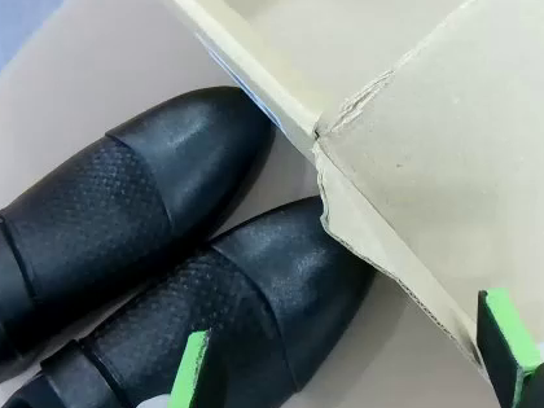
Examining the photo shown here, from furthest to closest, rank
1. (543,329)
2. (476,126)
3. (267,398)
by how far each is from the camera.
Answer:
(267,398) → (543,329) → (476,126)

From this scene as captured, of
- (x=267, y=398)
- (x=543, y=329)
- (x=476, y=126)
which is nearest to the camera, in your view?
(x=476, y=126)

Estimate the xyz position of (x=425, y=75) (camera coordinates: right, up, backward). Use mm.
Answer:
(43, 36, -124)

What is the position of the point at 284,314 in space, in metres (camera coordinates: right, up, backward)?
(0.006, -0.050, -0.208)

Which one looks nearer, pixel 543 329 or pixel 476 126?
pixel 476 126

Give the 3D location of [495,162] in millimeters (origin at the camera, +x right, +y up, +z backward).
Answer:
(70, 13, -136)

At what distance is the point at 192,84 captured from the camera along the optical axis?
0.27 metres

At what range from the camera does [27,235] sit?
205 millimetres

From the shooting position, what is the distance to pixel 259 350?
0.678ft

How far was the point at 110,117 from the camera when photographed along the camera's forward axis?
28.0 centimetres

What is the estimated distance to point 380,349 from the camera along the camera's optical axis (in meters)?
0.23

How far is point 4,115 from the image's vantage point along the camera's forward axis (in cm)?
30.5

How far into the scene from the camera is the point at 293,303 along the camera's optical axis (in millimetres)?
209

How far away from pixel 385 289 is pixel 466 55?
14.0cm

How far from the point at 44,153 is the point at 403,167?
0.820ft

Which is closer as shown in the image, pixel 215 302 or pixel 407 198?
pixel 407 198

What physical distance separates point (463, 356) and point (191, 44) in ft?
0.77

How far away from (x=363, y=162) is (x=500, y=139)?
4.6cm

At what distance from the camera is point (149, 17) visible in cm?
28.2

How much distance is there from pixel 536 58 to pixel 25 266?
224mm

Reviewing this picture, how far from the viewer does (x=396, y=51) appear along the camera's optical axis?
0.788 ft

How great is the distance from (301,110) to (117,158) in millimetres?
132

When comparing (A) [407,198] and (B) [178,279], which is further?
(B) [178,279]
